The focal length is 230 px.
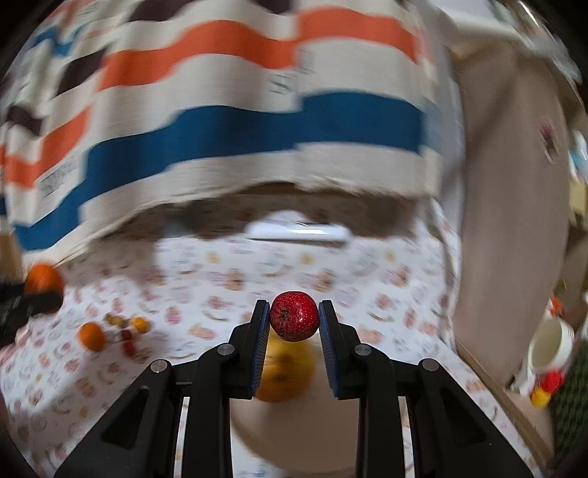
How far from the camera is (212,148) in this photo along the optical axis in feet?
0.74

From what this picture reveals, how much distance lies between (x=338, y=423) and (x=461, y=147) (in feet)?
1.43

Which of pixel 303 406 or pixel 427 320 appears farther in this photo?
pixel 427 320

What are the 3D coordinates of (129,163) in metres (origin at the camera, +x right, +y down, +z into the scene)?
(-0.211, -0.108, 0.218)

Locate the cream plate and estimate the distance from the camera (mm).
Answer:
(294, 423), 174 mm

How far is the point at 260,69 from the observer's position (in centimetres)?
25.1

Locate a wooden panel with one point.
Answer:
[515,221]

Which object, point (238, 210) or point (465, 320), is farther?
point (238, 210)

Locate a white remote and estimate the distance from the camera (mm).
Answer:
(298,232), 296 mm

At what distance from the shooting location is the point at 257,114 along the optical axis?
0.28 meters

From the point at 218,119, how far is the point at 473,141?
1.217ft

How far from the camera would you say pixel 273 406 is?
0.19 metres

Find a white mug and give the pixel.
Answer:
(548,349)

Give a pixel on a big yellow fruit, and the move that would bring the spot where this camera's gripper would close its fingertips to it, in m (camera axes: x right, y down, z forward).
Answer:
(283, 371), offset (-0.010, 0.073, 0.049)

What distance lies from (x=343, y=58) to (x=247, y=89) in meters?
0.13

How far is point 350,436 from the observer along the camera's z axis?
15.5 cm

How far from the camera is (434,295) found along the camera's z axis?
333mm

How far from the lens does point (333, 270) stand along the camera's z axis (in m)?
0.32

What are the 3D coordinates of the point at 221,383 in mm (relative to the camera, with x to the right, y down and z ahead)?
(-24, 44, 61)

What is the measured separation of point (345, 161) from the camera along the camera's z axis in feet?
0.74

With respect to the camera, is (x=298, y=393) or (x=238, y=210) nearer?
(x=298, y=393)

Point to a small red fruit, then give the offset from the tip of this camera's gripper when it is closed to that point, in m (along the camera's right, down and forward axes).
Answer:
(294,321), offset (-0.001, 0.000, -0.019)

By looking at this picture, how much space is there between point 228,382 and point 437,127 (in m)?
0.31
